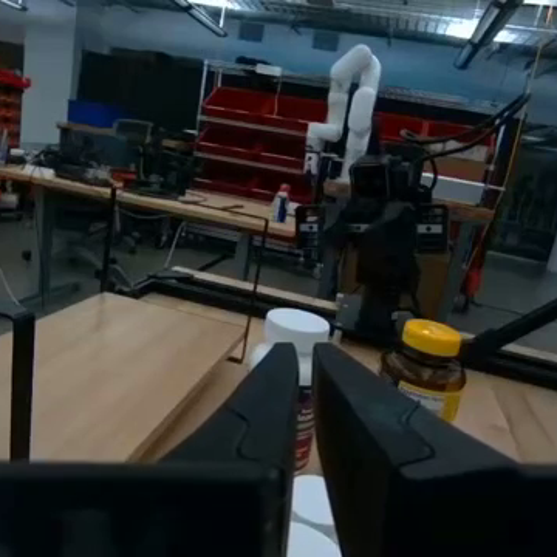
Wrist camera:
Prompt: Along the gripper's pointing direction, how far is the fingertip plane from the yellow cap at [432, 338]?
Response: ~27.5 cm.

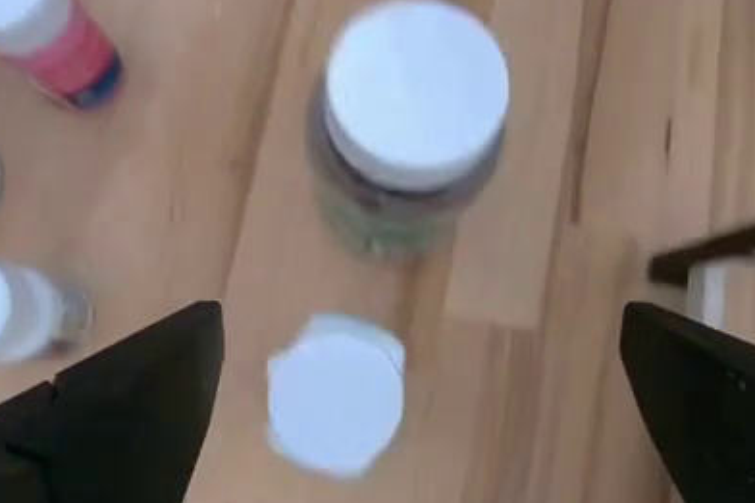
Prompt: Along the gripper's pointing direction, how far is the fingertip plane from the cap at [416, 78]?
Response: ~7.3 cm.

